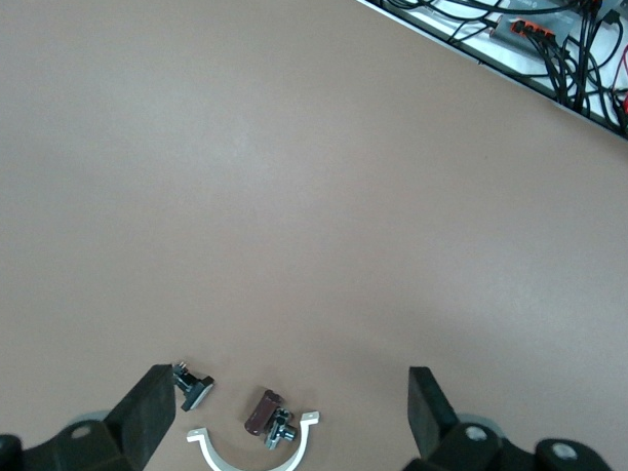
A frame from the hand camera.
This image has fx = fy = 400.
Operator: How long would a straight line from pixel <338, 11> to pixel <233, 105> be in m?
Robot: 0.21 m or so.
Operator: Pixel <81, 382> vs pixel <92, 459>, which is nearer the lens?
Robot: Pretty sure it's pixel <92, 459>.
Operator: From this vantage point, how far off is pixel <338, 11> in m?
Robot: It's about 0.59 m away.
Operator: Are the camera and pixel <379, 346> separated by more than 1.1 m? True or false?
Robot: False
